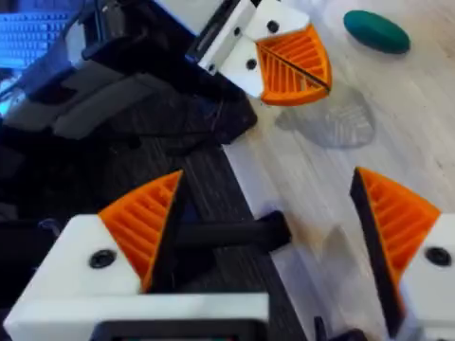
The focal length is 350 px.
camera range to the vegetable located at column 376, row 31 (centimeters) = 41.8
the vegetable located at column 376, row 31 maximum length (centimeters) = 9.3
